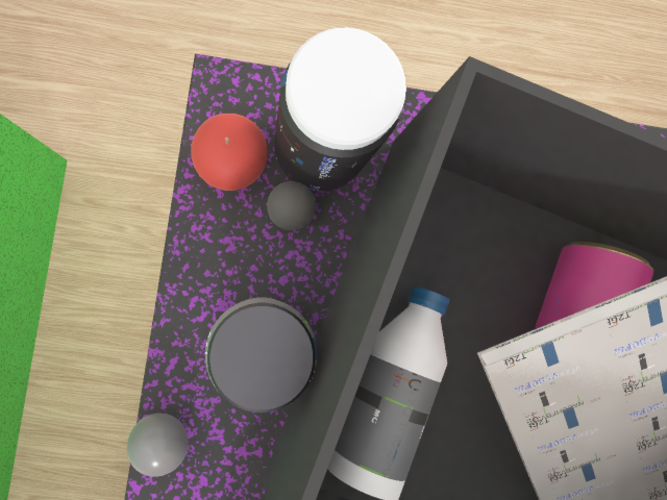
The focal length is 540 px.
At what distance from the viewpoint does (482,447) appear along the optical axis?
18.19 inches

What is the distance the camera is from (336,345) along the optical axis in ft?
1.16

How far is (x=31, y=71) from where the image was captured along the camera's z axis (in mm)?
1030

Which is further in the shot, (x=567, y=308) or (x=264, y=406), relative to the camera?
(x=567, y=308)

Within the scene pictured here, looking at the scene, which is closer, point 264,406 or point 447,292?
point 264,406

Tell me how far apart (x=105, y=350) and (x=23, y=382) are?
0.15 m

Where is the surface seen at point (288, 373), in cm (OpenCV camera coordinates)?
(-3.0, 8.0, 35.1)

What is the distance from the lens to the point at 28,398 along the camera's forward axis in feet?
3.22

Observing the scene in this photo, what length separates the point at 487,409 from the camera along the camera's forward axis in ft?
1.53

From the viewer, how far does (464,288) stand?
0.47 meters

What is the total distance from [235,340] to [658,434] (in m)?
0.31

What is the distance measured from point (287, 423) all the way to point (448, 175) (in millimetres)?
248

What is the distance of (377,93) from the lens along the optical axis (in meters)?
0.33

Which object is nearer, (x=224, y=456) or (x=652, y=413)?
(x=652, y=413)

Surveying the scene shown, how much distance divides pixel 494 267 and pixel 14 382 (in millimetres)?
862

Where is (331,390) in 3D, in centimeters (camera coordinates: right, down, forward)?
(-0.1, 8.0, 31.1)

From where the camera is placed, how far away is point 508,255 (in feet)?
1.57
